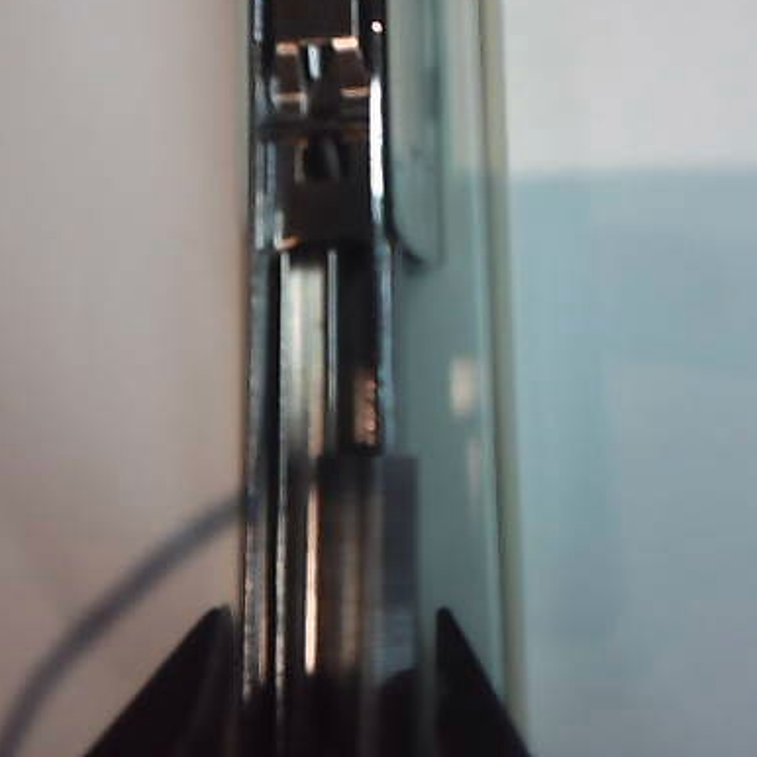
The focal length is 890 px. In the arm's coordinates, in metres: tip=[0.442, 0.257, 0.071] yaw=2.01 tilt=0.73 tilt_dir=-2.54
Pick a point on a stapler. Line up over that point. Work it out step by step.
Stapler: pixel (344, 306)
Spot straight below the gripper: (329, 630)
Error right in the image ≈ 0.001 m
Error up in the image ≈ 0.034 m
Image right, in the arm's axes = (cos(yaw), sin(yaw)) = (cos(2.01), sin(2.01)) = (-0.425, 0.905)
Image up, in the arm's axes = (-sin(yaw), cos(yaw)) = (-0.905, -0.425)
Move = error right · image right + error up · image up = 0.001 · (-0.425, 0.905) + 0.034 · (-0.905, -0.425) = (-0.031, -0.014) m
Goal = tip + move = (0.442, 0.257) + (-0.031, -0.014) = (0.411, 0.243) m
Length of the move = √((-0.031)² + (-0.014)²) = 0.034 m
Lined up already (within 0.02 m)? 0.034 ≥ 0.02, so no
